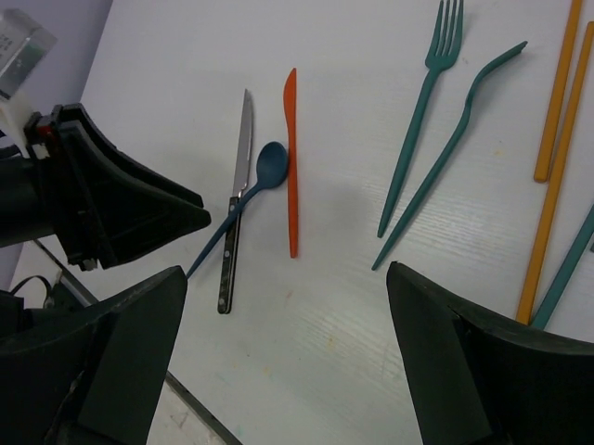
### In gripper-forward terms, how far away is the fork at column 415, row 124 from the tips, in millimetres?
Roughly 147 mm.

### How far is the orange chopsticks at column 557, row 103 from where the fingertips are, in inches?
Looks like 7.8 in.

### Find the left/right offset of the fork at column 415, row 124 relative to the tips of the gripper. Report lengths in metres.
Close to 0.091 m to the right.

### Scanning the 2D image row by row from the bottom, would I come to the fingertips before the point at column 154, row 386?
No.

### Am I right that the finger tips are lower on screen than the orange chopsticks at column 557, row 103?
Yes.

